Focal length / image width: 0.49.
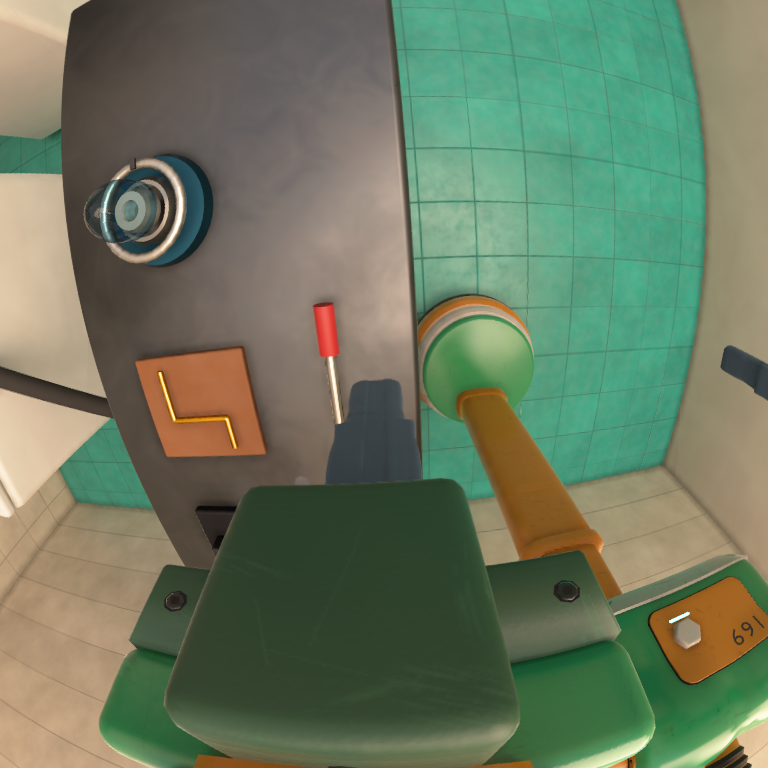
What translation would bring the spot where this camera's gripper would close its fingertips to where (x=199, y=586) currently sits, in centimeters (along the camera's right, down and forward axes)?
(-3.0, 3.1, -11.3)

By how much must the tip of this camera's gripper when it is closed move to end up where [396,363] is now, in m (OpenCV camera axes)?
(0.016, -0.027, 0.218)

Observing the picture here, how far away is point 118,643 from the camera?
0.865m

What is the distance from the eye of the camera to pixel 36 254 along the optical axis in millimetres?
553

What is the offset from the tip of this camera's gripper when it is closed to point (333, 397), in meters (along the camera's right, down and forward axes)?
(-0.049, 0.008, 0.216)

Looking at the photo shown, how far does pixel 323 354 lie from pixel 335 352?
0.039 ft

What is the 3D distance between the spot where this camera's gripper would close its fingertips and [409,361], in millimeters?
222

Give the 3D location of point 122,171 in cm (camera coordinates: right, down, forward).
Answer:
(-24.2, -19.7, 25.1)

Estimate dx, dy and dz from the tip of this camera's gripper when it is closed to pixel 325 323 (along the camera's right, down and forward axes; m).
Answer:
(-0.051, -0.062, 0.178)

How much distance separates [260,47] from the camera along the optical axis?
24.9 centimetres

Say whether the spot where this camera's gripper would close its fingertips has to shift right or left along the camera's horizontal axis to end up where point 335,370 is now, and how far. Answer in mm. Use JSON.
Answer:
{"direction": "left", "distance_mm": 45}

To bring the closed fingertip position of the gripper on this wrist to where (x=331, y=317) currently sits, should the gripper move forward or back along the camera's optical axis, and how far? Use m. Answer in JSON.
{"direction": "forward", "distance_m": 0.179}

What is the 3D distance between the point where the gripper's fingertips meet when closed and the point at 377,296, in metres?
0.210

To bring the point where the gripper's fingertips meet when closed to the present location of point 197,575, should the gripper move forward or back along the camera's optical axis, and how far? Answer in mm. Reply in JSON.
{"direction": "back", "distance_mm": 110}

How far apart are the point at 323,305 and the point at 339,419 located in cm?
12.3

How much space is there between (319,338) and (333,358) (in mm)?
25

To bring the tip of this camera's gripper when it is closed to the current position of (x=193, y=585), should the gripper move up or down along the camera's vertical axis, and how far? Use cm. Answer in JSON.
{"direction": "down", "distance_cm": 3.1}

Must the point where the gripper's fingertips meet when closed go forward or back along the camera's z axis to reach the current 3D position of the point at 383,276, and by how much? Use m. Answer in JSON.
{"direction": "forward", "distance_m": 0.182}

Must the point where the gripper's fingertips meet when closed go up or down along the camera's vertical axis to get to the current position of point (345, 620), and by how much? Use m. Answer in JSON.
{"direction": "down", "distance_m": 0.016}

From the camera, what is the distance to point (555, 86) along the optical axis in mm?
902
